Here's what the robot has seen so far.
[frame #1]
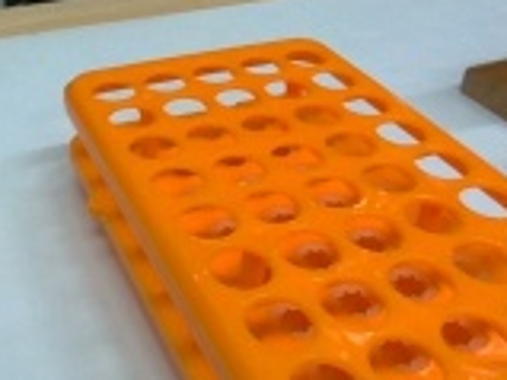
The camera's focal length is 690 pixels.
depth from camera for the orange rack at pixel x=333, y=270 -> ~0.203 m
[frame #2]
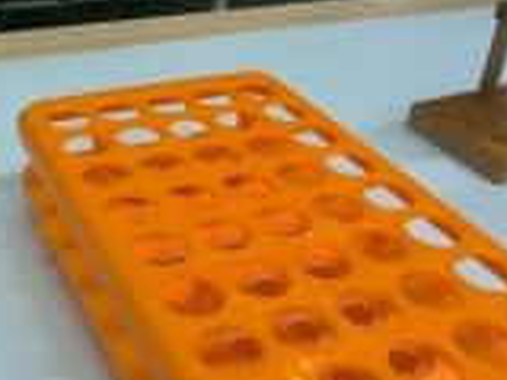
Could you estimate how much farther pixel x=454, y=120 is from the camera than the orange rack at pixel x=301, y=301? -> ~0.196 m
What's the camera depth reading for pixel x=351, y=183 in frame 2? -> ~0.260 m
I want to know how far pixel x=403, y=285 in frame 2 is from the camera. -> ~0.221 m
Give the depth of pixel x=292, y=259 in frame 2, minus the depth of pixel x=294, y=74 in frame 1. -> -0.084 m
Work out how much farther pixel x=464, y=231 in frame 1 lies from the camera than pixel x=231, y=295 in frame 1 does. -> ~0.034 m
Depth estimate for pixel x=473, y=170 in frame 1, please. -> ~0.253 m
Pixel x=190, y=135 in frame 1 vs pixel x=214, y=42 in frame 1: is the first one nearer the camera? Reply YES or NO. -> YES
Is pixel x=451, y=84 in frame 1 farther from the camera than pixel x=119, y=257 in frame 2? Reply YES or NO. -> YES
